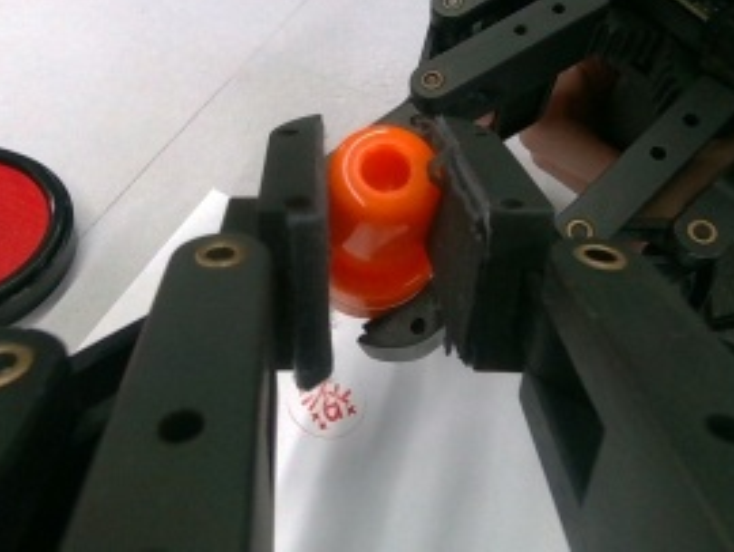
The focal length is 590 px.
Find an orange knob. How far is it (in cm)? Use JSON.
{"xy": [381, 191], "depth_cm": 10.1}
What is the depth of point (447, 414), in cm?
17.9
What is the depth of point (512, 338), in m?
0.088
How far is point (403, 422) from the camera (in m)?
0.174
